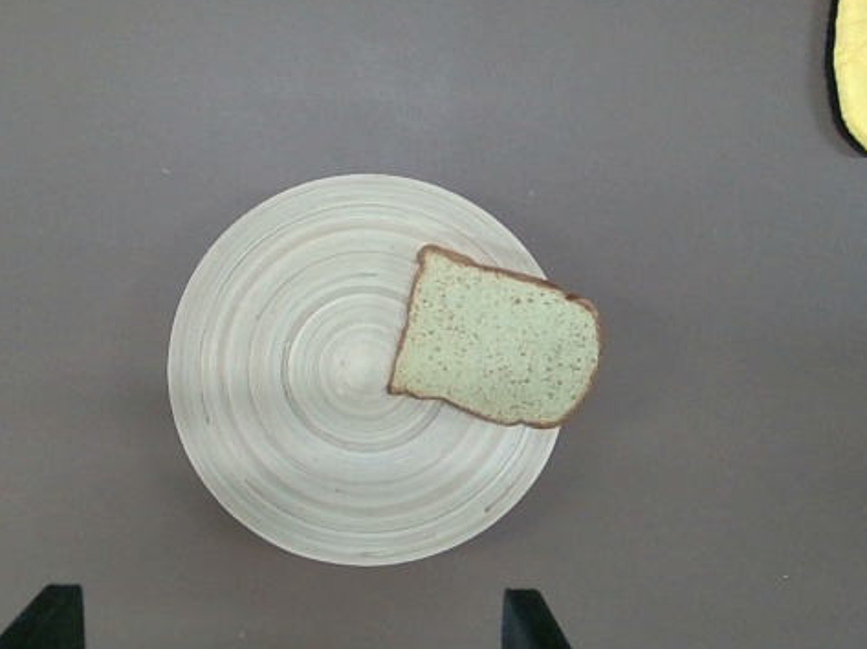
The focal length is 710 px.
**Is a rightward move of the bread slice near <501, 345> required to bring it in line with the stationary gripper?**
no

**which direction should the gripper slide sideways so it gets farther from the plate near <345, 472>?**
left

**To be placed on the bread slice, does the plate near <345, 472> have to go down or up in the frame?**
up

